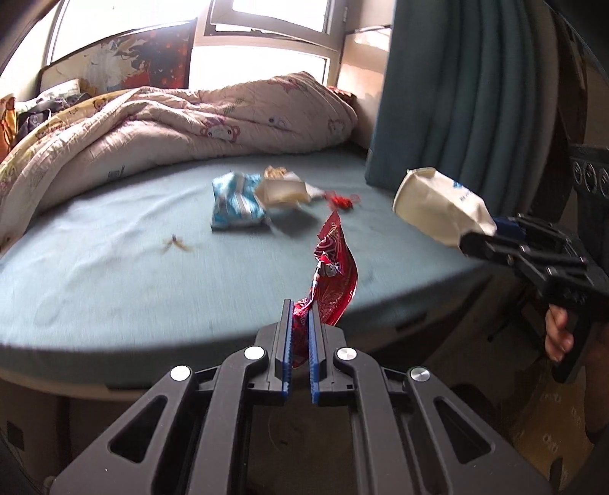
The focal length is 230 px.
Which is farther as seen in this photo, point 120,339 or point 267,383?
point 120,339

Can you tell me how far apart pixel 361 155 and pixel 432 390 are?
0.82 metres

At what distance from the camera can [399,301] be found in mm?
239

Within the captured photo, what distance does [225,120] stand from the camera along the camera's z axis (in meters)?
0.51

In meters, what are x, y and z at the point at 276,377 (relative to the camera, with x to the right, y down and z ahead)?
(-0.009, 0.042, 0.073)

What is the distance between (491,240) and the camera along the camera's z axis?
0.12 meters

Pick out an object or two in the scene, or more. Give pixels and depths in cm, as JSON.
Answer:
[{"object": "pale wrapper", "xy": [284, 190], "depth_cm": 31.3}, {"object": "blue sheet", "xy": [114, 248], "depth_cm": 23.6}]

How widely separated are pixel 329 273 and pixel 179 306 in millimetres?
141

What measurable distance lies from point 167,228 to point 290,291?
0.20m

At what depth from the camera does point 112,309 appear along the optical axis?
16.8 centimetres

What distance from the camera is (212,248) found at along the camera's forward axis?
0.26m

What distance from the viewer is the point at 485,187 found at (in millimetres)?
342

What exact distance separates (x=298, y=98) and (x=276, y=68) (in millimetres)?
386

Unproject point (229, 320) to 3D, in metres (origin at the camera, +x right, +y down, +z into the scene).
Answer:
(-0.062, 0.057, 0.189)

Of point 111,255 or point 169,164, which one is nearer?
point 111,255

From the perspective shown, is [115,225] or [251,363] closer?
[251,363]

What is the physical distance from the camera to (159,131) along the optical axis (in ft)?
1.40

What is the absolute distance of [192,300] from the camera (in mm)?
199
